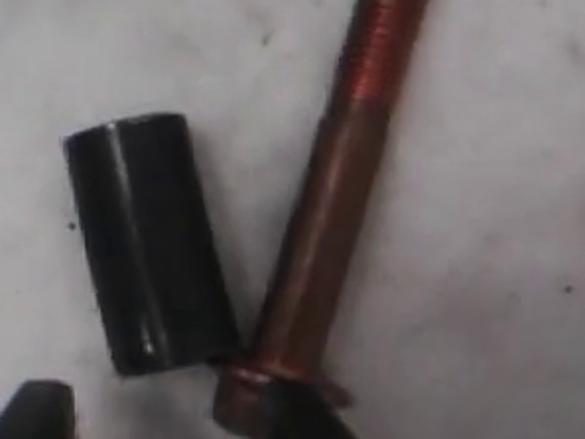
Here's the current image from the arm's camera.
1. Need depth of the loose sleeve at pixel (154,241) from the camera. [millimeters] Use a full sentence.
Relative to the camera, the loose sleeve at pixel (154,241) sits at a depth of 126 millimeters.
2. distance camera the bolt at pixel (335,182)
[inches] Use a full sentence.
The bolt at pixel (335,182) lies at roughly 5.0 inches from the camera.
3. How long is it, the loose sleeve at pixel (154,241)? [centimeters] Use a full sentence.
The true length of the loose sleeve at pixel (154,241), not its pixel size, is 3.3 centimeters.
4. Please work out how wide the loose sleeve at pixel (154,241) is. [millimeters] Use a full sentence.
The physical width of the loose sleeve at pixel (154,241) comes out to 17 millimeters.
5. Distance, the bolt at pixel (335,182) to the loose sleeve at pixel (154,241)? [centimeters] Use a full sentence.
The direct distance between the bolt at pixel (335,182) and the loose sleeve at pixel (154,241) works out to 2.5 centimeters.
